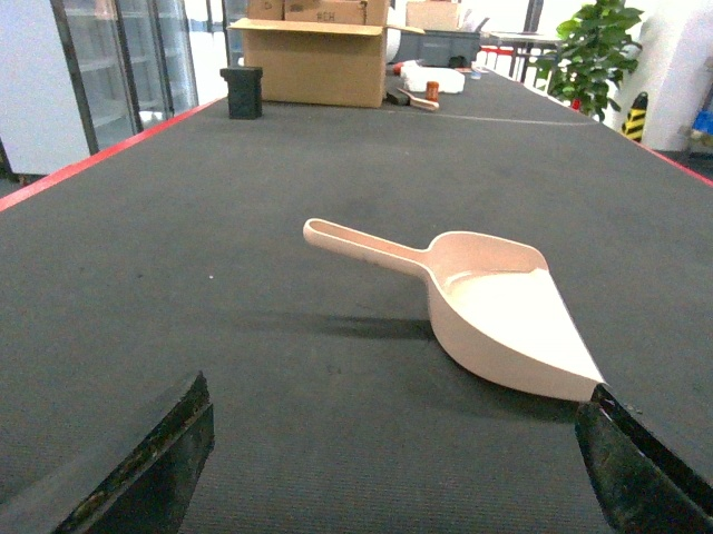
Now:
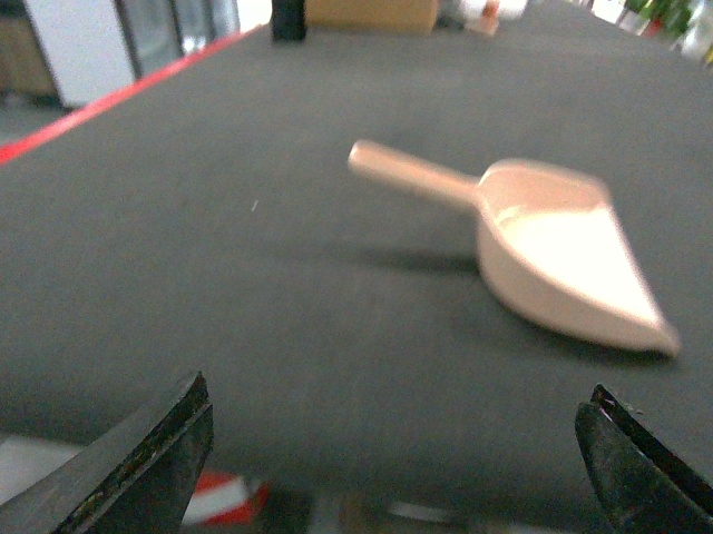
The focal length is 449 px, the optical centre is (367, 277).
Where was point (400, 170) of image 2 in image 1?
[352, 241]
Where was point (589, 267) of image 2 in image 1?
[533, 325]
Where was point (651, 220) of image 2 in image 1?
[585, 278]
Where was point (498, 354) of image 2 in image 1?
[453, 415]
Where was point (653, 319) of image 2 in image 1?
[593, 373]
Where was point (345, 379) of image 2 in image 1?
[304, 450]
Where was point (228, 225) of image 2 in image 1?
[184, 297]
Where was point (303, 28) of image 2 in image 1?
[259, 102]
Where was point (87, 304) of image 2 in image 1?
[32, 385]
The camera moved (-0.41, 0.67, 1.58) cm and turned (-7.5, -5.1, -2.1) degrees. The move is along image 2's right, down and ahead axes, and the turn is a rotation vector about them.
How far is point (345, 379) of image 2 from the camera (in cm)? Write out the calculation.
Same point in image 1: (304, 450)
Lens distortion: small
With the camera's turn undone = (304, 450) rotated by (7.5, 5.1, 2.1) degrees = (341, 383)
Disparity in x = 341 − 345 = -4 px, too small to triangulate
Depth ≈ 32.8 cm
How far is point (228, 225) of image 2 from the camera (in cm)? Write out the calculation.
Same point in image 1: (184, 297)
Lens distortion: small
With the camera's turn undone = (184, 297) rotated by (7.5, 5.1, 2.1) degrees = (229, 233)
Disparity in y = 233 − 225 = 8 px, too small to triangulate
Depth ≈ 48.1 cm
